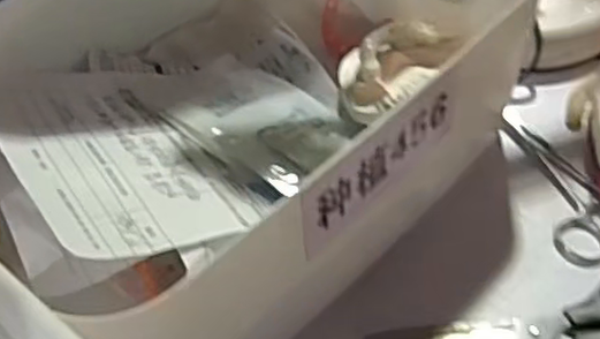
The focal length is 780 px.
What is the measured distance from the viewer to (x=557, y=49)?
0.48 metres

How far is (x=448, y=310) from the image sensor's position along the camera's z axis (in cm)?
38.9

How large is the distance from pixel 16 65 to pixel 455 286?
0.26 metres

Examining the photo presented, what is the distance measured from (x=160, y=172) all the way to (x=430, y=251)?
14.7 centimetres

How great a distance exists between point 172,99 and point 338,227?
14.9 cm

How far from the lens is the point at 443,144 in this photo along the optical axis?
1.238 ft

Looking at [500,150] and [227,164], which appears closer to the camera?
[227,164]

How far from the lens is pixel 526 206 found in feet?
1.40

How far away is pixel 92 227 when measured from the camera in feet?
1.08

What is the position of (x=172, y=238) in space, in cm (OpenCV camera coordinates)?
(-5.6, 3.0, 33.7)

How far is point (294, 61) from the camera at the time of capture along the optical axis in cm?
47.6

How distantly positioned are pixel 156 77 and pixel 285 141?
92 millimetres

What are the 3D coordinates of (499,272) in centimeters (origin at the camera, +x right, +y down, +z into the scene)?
(10.3, 5.3, 40.2)

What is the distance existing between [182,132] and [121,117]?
0.03m

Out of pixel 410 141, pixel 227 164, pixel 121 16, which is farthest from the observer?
pixel 121 16

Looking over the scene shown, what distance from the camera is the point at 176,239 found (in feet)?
1.10

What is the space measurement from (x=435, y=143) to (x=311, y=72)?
0.13 m

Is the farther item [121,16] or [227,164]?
[121,16]

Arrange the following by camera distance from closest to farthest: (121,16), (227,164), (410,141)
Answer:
(410,141)
(227,164)
(121,16)

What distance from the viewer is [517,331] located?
376 mm

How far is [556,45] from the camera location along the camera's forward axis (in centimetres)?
48.3

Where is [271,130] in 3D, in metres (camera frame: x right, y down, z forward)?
(-0.016, -0.021, 0.419)
